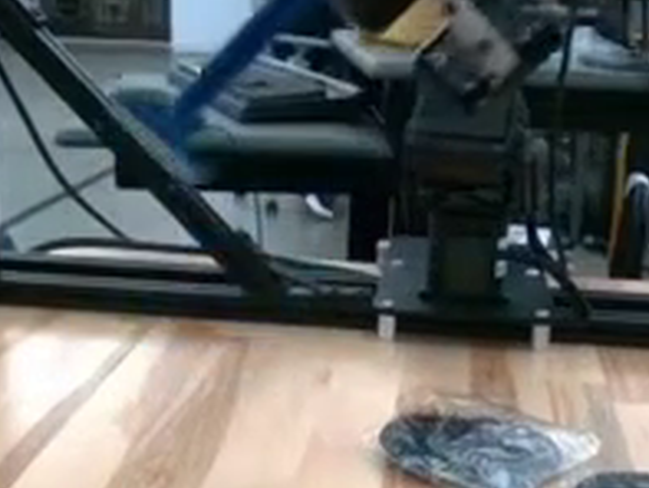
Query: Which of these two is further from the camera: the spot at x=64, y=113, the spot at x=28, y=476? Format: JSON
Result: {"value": "spot at x=64, y=113"}
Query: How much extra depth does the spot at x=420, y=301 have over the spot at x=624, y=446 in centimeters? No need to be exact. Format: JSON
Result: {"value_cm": 18}
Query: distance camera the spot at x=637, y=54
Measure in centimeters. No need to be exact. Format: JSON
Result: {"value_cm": 131}
